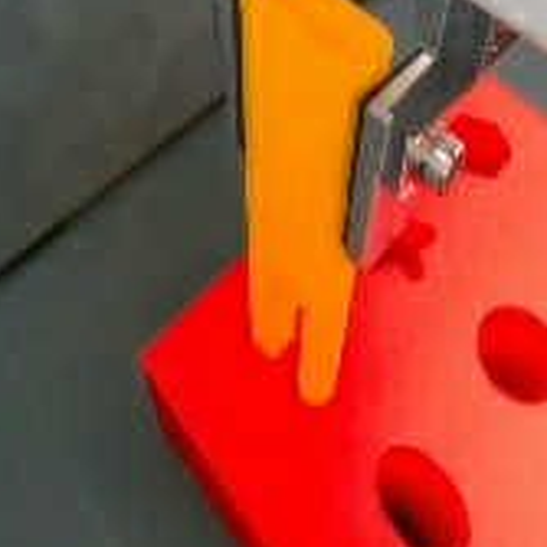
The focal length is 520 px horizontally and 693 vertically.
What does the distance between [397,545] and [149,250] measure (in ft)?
0.625

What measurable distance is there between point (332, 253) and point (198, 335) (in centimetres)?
9.0

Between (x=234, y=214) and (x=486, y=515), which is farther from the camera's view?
(x=234, y=214)

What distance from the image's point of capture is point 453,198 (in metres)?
0.256

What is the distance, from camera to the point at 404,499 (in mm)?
214

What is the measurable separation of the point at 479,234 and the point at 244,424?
13.3 cm

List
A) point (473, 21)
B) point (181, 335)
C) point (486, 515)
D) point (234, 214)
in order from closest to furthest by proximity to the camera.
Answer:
point (473, 21), point (486, 515), point (181, 335), point (234, 214)

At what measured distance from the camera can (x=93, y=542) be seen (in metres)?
0.228

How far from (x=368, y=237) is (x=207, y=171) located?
0.224 meters

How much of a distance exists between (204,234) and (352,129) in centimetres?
20.2

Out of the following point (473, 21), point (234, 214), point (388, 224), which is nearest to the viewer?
point (473, 21)

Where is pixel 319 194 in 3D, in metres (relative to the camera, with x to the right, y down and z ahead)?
(0.012, -0.016, 0.138)

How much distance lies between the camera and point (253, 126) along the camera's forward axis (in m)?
0.142

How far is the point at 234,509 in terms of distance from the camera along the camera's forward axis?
0.636 feet

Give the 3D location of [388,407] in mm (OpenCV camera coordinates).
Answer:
(46, 40, 204)

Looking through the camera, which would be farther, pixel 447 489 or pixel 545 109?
pixel 545 109

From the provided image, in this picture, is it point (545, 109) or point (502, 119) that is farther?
point (545, 109)

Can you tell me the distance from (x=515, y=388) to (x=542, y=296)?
3.7cm

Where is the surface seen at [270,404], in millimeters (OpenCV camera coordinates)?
(-1, 39, 205)

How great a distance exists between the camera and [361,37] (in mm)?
112

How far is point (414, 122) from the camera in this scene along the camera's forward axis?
0.106 m

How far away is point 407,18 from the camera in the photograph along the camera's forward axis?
415 millimetres

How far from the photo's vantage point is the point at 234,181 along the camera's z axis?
0.332 m
